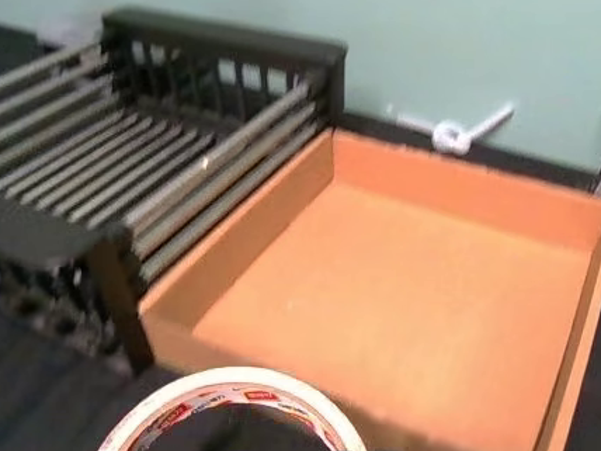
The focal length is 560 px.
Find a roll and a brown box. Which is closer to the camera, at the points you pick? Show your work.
Roll: at (211, 388), depth ~ 19.3 cm
Brown box: at (427, 285), depth ~ 32.9 cm
Compare the depths: 19.3 < 32.9
Closer: roll
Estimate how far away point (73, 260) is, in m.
0.219
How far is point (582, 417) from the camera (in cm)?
26.3
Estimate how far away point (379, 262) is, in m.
0.345
